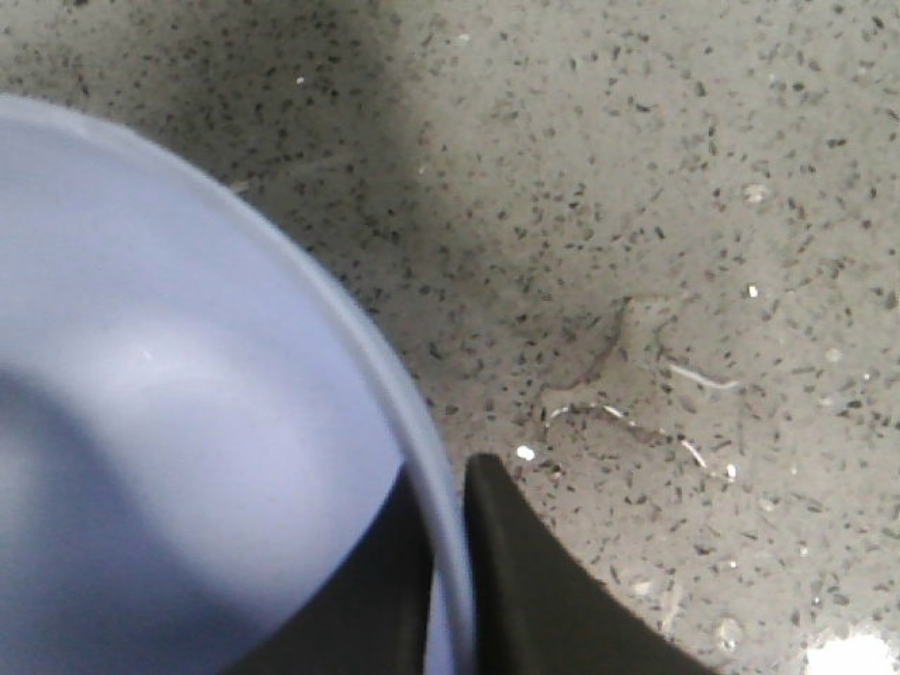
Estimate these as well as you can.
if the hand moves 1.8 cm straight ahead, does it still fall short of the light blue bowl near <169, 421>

yes

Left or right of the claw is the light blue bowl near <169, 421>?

Left.

